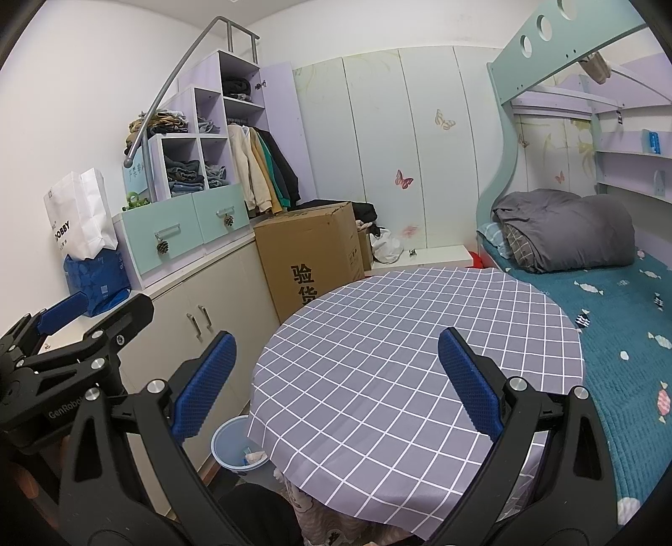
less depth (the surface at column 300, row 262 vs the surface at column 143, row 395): surface at column 143, row 395
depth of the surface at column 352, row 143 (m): 1.7
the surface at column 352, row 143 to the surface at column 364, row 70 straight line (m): 0.6
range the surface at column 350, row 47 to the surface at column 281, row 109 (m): 0.7
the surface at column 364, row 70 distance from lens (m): 1.5
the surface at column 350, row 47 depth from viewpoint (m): 1.4
